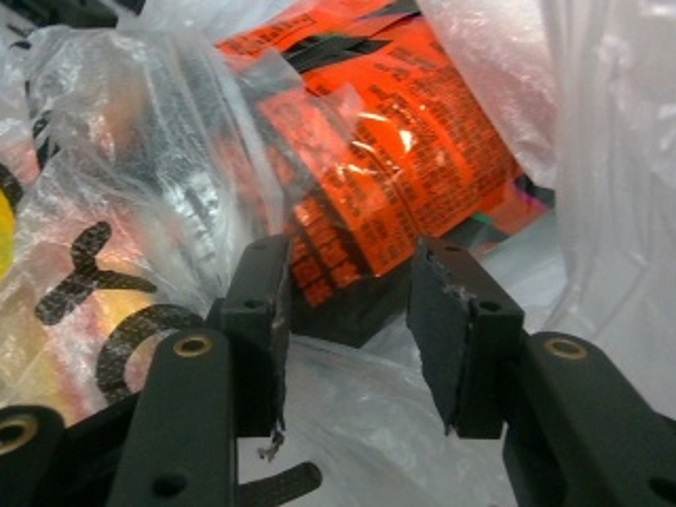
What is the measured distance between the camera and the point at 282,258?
91 millimetres

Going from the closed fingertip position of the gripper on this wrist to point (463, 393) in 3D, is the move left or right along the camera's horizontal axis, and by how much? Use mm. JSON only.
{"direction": "right", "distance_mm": 20}

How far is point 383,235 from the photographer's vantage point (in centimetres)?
13.0

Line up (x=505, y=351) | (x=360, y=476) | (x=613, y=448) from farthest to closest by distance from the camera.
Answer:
(x=360, y=476) → (x=505, y=351) → (x=613, y=448)

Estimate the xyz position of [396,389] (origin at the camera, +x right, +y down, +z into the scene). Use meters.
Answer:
(0.019, 0.045, 0.155)

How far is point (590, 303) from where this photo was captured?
17.0 cm

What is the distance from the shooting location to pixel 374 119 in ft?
0.432

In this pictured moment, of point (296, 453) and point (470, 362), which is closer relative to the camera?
point (470, 362)

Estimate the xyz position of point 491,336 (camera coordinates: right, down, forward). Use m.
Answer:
(0.024, 0.013, 0.075)

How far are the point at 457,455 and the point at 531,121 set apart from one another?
106 mm

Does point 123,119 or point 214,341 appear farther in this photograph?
point 123,119

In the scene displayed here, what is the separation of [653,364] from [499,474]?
0.067 metres

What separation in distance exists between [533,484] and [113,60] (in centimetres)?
15.8

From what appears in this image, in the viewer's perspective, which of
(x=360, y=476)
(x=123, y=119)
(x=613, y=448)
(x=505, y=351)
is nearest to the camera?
(x=613, y=448)

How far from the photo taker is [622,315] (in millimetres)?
167

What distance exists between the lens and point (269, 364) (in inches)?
2.93

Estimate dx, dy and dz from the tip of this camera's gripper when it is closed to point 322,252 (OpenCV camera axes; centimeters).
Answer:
(-0.5, -0.7, 1.5)

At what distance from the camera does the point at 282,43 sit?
15.3 cm

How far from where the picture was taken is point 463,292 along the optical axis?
8.0 cm

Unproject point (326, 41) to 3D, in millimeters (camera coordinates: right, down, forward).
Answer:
(-4, -70, 151)

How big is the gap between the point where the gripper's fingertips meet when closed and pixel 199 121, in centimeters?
5.5

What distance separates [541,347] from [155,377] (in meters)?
0.057

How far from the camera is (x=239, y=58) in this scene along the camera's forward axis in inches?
5.82

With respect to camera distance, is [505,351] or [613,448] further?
[505,351]

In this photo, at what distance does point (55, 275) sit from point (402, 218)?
0.293 ft

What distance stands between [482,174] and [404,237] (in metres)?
0.031

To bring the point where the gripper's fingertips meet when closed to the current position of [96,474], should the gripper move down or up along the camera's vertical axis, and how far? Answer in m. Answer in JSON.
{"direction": "down", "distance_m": 0.023}
